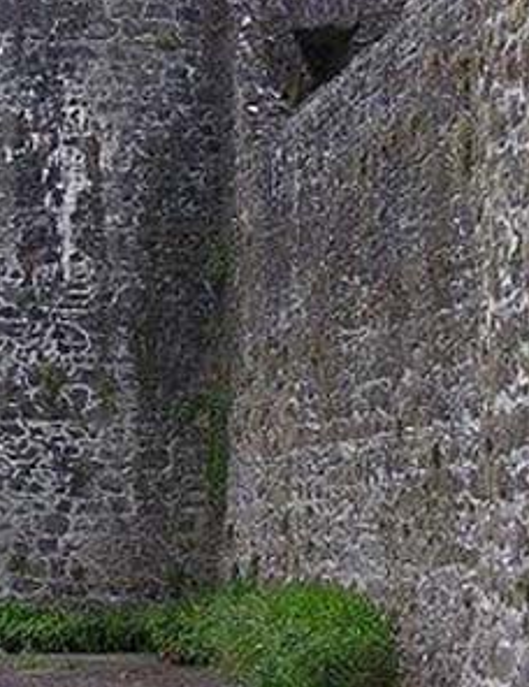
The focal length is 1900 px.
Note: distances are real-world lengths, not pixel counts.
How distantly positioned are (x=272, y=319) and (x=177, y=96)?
3.99 m

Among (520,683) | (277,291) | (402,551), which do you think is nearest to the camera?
(520,683)

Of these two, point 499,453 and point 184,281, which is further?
point 184,281

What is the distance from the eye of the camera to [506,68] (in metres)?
7.84

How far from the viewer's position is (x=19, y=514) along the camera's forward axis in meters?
20.6

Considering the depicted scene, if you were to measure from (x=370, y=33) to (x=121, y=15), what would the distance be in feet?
9.44

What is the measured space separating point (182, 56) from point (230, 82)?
0.64 metres

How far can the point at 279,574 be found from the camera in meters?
18.2

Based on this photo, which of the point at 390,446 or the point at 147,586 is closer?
the point at 390,446

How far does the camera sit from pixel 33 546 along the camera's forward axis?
20545 millimetres

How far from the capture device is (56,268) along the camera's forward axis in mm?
20960

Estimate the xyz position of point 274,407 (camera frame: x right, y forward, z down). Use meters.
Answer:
(0.10, 18.37, 0.61)

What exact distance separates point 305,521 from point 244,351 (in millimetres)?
2807

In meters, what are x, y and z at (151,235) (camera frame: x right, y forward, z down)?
(-1.26, 21.12, -1.20)

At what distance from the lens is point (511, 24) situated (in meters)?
7.79

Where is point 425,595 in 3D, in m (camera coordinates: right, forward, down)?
(1.18, 14.19, 1.85)

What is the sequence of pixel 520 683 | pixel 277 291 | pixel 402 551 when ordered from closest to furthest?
pixel 520 683 < pixel 402 551 < pixel 277 291

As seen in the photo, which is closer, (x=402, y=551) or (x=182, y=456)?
(x=402, y=551)

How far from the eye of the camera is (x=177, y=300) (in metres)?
21.0

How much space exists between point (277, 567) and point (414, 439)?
416 centimetres

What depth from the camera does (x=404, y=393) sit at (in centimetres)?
1464

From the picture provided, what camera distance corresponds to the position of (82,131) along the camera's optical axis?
833 inches

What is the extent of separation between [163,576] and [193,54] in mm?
5882
